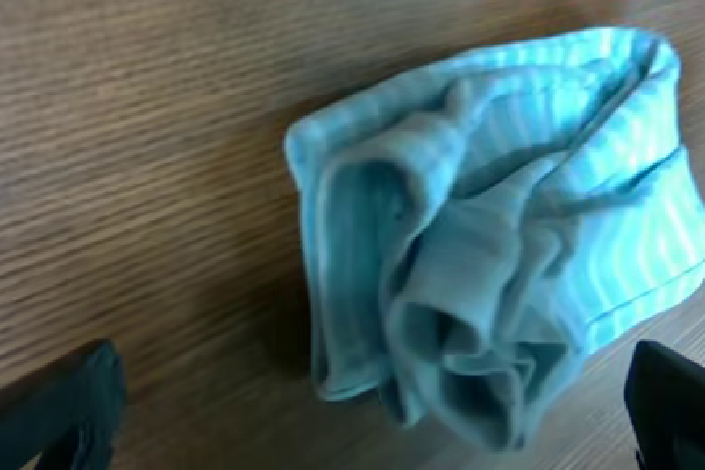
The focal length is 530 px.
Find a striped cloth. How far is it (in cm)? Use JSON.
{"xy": [512, 230], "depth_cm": 14.2}
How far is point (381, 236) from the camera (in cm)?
14.0
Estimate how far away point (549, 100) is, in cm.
17.5
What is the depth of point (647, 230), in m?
0.178
